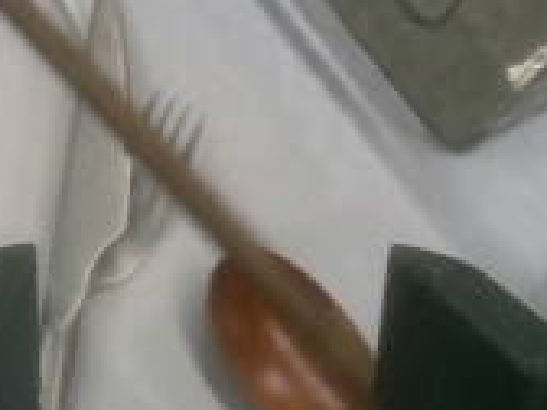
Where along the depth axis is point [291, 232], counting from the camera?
0.241 m.
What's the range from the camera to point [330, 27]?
0.285 m.
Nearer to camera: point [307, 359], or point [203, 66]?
Point [307, 359].
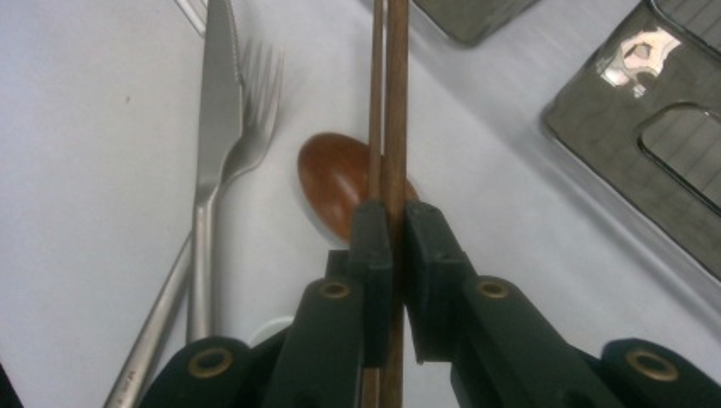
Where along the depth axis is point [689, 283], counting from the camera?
0.169 m.
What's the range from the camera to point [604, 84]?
0.147 m.
